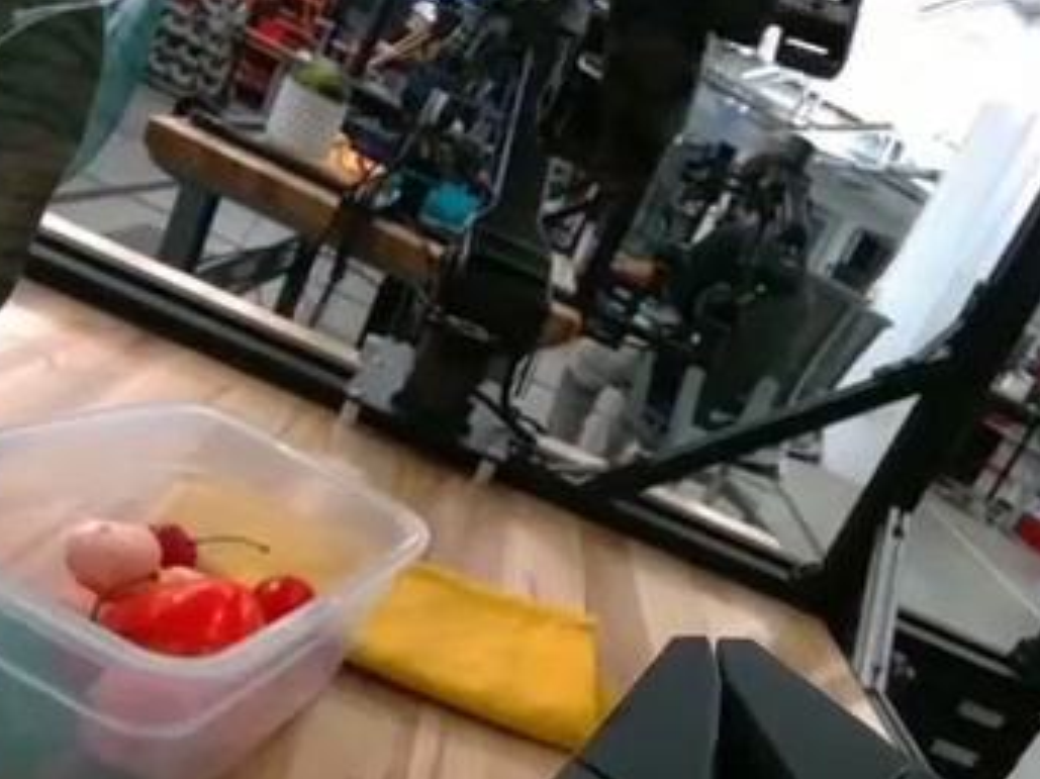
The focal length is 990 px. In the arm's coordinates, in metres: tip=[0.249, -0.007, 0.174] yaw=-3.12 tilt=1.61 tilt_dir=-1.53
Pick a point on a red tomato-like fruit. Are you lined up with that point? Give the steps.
Red tomato-like fruit: at (186, 616)
Spot straight below the gripper: below the image
Gap right in the image: about -0.112 m
Gap up in the image: about 0.204 m
Image right, in the arm's axes = (cos(yaw), sin(yaw)) = (cos(-3.12), sin(-3.12)) = (-1.000, -0.022)
Image up, in the arm's axes = (-sin(yaw), cos(yaw)) = (0.022, -1.000)
Move = gap right * image right + gap up * image up = -0.112 * (-1.000, -0.022) + 0.204 * (0.022, -1.000) = (0.116, -0.202) m
Goal = tip + move = (0.249, -0.007) + (0.116, -0.202) = (0.365, -0.209) m
Distance to move = sqrt(0.116^2 + (-0.202)^2) = 0.233 m
Lined up (within 0.02 m)? 0.233 >= 0.02, so no
